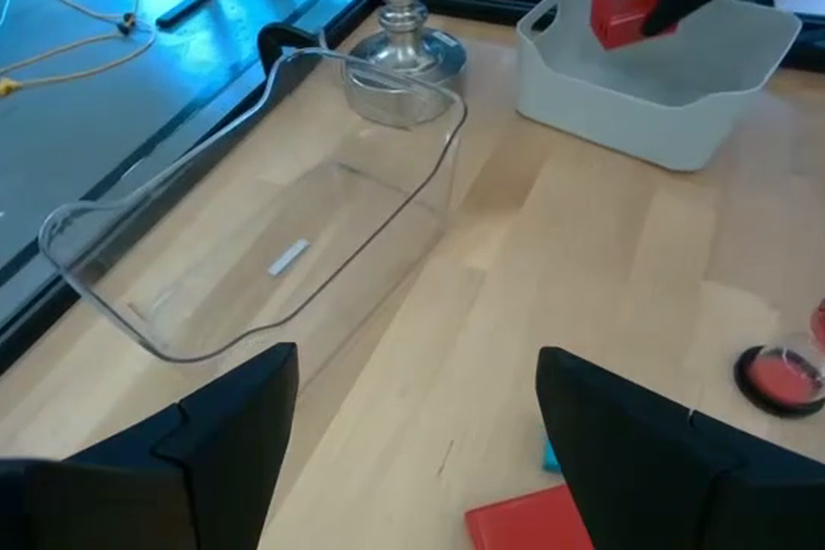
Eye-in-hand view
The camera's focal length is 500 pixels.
As a shutter curtain closes across the frame starting from the left, which is hidden last, the red block at column 533, row 521 or the orange sand timer at column 787, row 372?
A. the red block
B. the orange sand timer

B.

Horizontally in the camera view, the space between the orange sand timer at column 787, row 372 and the red block at column 533, row 521 lies on which side of the orange sand timer at column 787, row 372, right or left?
A. left
B. right

A.

